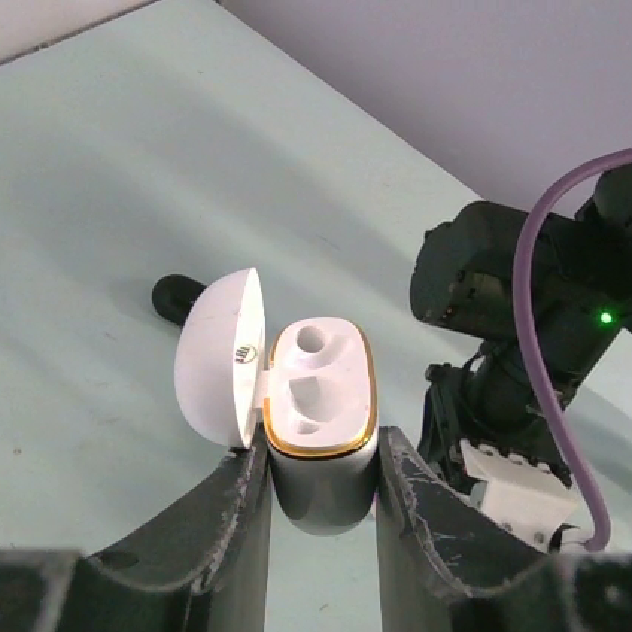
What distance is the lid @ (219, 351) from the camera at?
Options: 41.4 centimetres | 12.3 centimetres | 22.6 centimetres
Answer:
12.3 centimetres
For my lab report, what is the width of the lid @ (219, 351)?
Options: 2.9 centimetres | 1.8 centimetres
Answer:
1.8 centimetres
